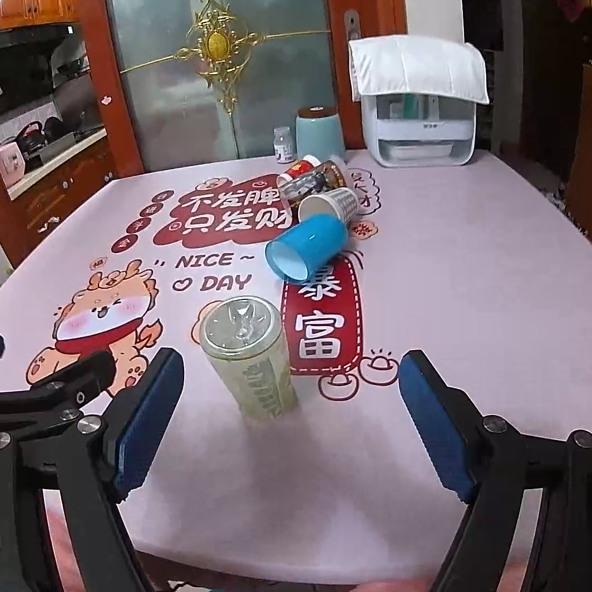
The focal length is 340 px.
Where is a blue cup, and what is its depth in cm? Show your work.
Pixel: (317, 239)
Edge pixels: (274, 270), (344, 225)
Apparent size = sqrt((344 - 274)^2 + (270 - 225)^2) = 83 px
Real size ≈ 11.5 cm
Depth = focal length * real size / apparent size = 340 * 11.5 / 83 = 47.1 cm
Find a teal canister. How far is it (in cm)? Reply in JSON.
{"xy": [317, 133], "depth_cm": 71.0}
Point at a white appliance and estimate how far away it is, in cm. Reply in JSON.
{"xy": [419, 88], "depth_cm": 59.0}
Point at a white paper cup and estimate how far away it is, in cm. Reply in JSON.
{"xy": [342, 204], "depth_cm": 50.1}
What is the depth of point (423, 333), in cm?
35.6
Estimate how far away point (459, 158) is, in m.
0.71
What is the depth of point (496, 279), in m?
0.41
